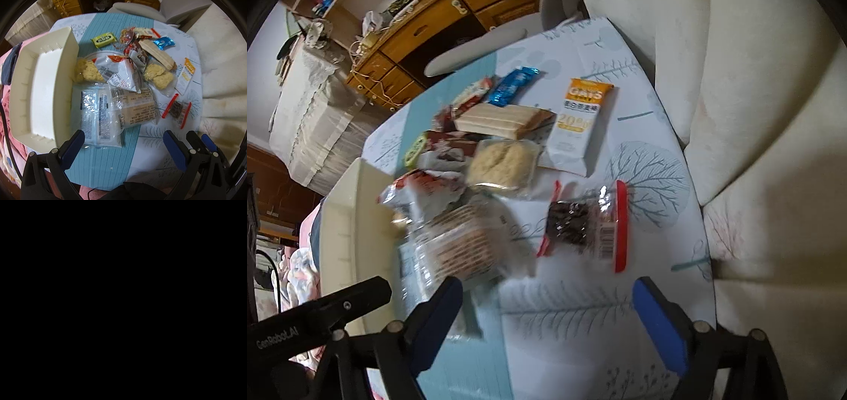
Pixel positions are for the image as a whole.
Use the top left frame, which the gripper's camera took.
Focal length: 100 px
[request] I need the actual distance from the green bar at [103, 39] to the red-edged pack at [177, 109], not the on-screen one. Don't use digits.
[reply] Three hundred three millimetres
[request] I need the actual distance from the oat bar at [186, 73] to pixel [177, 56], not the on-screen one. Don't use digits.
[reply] Seventy millimetres
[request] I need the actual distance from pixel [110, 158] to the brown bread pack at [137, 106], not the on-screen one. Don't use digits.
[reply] One hundred seventy millimetres
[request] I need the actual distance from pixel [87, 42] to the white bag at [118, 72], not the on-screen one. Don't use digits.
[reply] One hundred eighty-six millimetres
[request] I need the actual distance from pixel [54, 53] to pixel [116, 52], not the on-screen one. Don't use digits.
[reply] Two hundred twenty-five millimetres
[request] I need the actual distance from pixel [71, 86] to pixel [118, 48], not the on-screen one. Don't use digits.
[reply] One hundred seventy millimetres
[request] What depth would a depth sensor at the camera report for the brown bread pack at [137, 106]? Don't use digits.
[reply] One hundred ninety-eight millimetres
